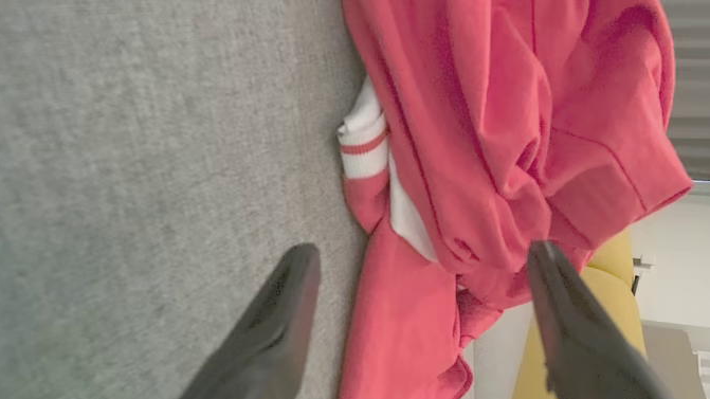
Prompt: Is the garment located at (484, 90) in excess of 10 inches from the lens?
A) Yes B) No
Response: B

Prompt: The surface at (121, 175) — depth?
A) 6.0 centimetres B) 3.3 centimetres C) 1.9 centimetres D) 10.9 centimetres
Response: D

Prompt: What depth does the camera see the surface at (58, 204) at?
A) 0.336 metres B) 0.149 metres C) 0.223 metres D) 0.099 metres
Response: D

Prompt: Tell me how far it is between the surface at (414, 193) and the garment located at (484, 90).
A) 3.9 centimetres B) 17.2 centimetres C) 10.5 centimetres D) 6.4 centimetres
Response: A

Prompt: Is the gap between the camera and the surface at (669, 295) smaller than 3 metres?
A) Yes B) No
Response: A

